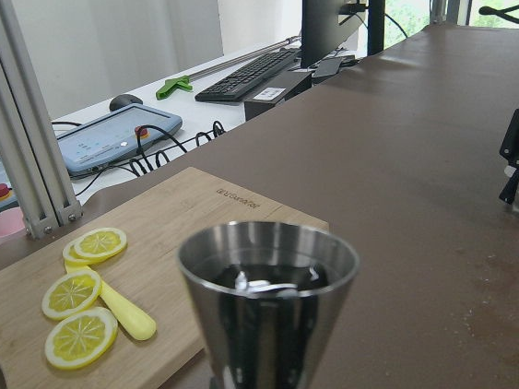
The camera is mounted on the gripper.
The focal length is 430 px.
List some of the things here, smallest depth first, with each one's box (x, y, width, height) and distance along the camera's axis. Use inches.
1. lemon slice: [45, 307, 72, 63], 14.2 in
2. yellow knife handle: [100, 281, 57, 59], 14.6 in
3. lemon slice: [41, 269, 60, 51], 16.3 in
4. lemon slice: [63, 241, 42, 25], 18.2 in
5. lemon slice: [74, 228, 53, 34], 18.7 in
6. black box: [244, 71, 68, 50], 42.0 in
7. black keyboard: [195, 49, 105, 53], 48.0 in
8. black computer mouse: [109, 94, 34, 18], 48.7 in
9. green grabber tool: [156, 36, 145, 64], 52.6 in

